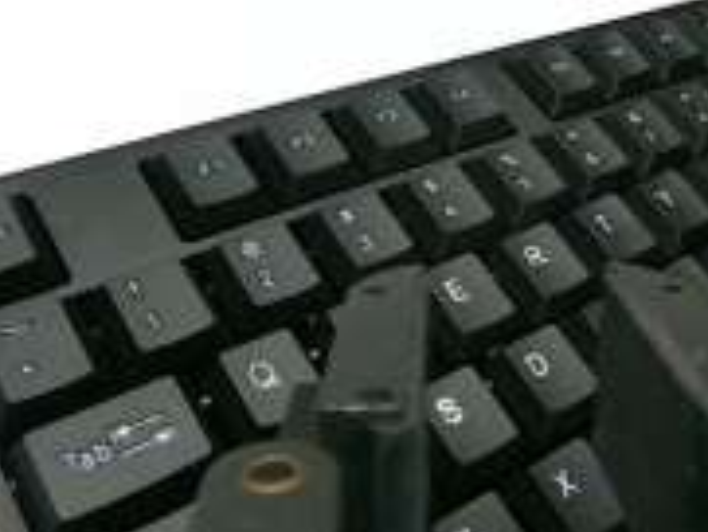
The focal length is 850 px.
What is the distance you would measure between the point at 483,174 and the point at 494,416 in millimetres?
55

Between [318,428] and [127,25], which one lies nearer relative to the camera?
[318,428]

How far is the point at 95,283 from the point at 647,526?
0.092 m

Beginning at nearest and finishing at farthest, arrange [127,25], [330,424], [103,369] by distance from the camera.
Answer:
[330,424]
[103,369]
[127,25]

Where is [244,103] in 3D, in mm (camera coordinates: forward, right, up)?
(196, -24, 37)

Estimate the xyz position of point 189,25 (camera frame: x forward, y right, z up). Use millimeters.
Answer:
(209, -38, 57)

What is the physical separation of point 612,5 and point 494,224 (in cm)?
12.7

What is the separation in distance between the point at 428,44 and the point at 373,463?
168mm

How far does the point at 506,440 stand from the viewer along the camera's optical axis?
13.2 centimetres

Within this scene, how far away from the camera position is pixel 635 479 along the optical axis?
0.290ft

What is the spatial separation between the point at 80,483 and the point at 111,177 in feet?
0.183

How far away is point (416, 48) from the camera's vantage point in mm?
221

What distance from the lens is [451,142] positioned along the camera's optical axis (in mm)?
172

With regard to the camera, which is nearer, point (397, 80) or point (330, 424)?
point (330, 424)

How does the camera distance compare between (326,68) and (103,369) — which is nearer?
(103,369)

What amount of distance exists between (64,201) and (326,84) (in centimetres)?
7.9

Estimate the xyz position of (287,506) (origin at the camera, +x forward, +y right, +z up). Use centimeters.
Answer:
(6.6, -0.5, -1.9)

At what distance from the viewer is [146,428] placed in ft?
0.404

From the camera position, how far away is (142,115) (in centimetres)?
18.8

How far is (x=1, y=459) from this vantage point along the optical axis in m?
0.122

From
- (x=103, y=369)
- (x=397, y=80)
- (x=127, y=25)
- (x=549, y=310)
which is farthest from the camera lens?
(x=127, y=25)

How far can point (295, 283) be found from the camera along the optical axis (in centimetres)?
14.1

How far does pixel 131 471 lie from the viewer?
0.119m
